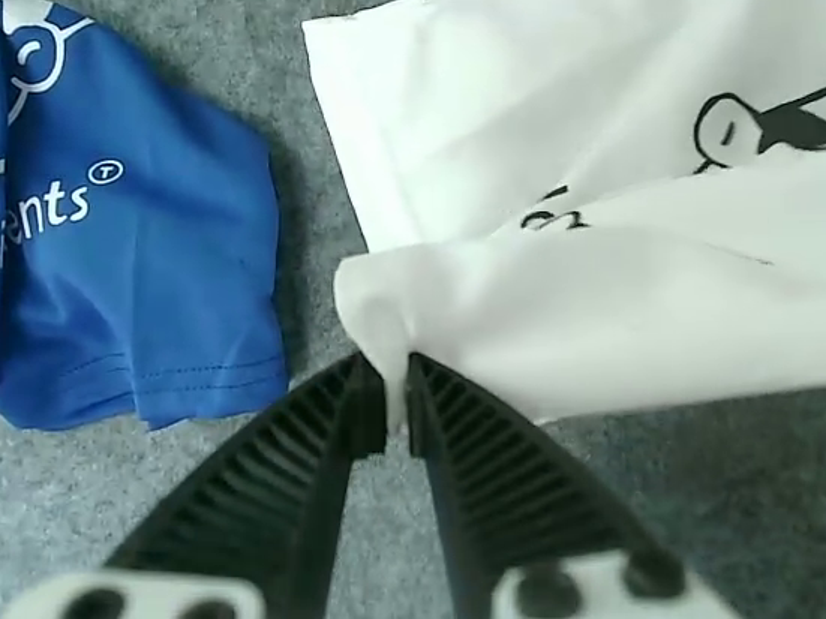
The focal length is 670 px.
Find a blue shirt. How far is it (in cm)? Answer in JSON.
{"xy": [89, 275], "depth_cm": 23.5}
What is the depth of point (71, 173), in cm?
24.8
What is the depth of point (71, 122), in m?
0.257
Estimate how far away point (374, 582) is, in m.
0.259
